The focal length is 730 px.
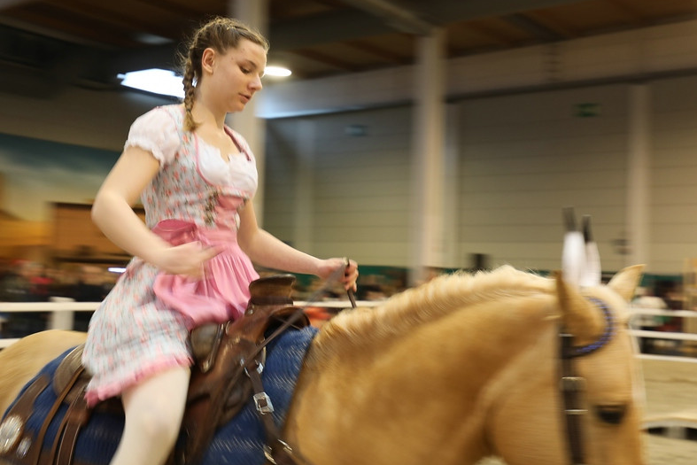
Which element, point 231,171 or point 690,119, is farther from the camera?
point 690,119

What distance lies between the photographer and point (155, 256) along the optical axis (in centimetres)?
150

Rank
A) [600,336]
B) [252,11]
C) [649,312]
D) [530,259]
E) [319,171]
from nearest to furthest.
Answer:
1. [600,336]
2. [252,11]
3. [649,312]
4. [530,259]
5. [319,171]

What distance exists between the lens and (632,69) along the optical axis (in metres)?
13.9

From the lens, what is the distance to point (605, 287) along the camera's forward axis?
1.45 meters

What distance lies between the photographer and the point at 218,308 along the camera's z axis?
1.70 metres

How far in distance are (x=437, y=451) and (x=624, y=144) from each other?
1399 centimetres

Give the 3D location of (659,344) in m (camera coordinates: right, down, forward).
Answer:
(5.06, 1.83, 11.67)

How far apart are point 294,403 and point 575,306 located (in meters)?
0.63

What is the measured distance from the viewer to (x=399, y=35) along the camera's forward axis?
14681mm

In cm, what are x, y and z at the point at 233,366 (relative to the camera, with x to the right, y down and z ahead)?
(-25, 29, 159)

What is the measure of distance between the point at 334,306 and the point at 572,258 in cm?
864

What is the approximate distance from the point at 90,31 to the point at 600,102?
34.0 feet

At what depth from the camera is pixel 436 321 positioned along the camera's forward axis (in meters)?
1.53

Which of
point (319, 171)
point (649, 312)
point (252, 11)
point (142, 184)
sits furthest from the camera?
point (319, 171)

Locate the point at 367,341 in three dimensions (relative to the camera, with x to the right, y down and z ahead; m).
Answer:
(0.04, 0.24, 1.59)

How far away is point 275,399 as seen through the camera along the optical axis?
157 cm

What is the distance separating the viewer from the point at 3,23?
48.3 ft

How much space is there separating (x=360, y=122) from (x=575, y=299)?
16966 mm

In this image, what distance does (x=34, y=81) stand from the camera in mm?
15618

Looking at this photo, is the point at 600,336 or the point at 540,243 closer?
the point at 600,336

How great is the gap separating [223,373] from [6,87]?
1546 cm

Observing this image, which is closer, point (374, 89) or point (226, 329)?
point (226, 329)
